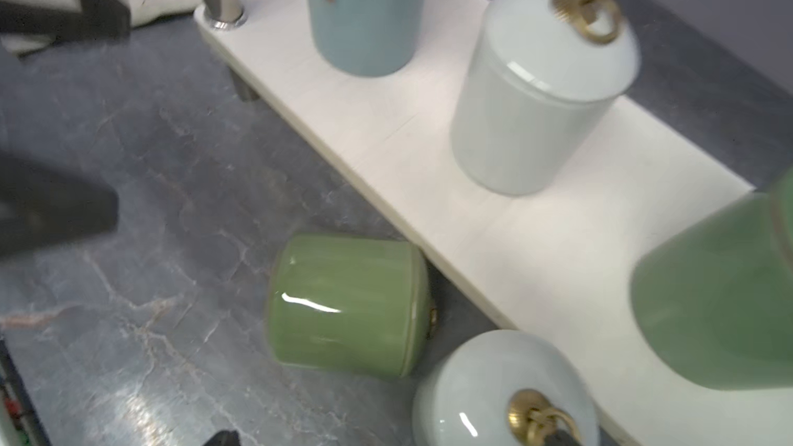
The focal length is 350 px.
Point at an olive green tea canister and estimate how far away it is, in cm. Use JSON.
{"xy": [348, 303], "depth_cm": 16.9}
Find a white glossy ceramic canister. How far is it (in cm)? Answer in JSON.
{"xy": [554, 64], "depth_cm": 15.3}
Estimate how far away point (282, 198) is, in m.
0.279
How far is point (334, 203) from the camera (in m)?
0.283
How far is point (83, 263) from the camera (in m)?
0.244
